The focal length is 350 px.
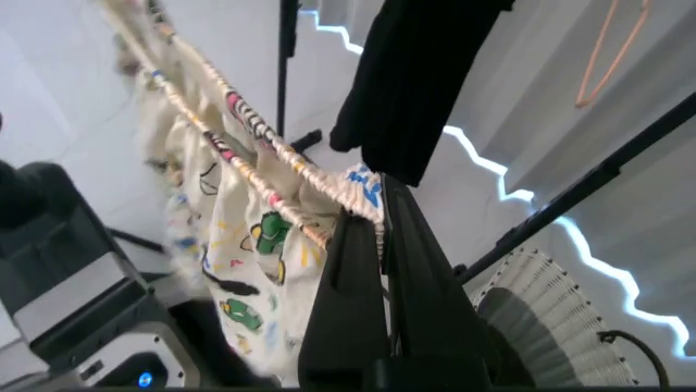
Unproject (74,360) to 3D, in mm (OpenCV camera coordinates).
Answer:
(-353, 213, 448)

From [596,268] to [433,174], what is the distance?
2.289 ft

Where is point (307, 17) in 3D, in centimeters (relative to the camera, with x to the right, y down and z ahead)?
(-19.9, -90.8, 177.8)

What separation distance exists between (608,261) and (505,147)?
567 millimetres

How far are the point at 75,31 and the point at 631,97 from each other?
2.046m

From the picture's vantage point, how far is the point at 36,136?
1152 millimetres

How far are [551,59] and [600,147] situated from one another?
1.046 ft

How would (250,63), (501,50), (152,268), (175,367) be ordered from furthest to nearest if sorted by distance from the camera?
(250,63) → (501,50) → (152,268) → (175,367)

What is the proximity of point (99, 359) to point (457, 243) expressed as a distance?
1.080m

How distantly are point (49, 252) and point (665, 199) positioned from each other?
1.521 m

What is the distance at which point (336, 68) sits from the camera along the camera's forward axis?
5.364ft

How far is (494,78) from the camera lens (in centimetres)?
131.6

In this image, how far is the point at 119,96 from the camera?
1328 millimetres

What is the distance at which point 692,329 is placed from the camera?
118.2cm

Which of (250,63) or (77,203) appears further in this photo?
(250,63)

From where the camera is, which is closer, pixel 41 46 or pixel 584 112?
pixel 584 112

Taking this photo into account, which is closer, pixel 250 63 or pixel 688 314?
pixel 688 314

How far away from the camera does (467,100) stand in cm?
145.4

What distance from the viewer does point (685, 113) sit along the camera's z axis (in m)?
0.423

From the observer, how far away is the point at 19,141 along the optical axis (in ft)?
3.701

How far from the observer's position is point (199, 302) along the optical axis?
0.756 m

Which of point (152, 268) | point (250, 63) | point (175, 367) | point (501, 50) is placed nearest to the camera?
point (175, 367)

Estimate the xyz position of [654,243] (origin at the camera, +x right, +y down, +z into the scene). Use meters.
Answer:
(1.021, 0.156, 1.148)
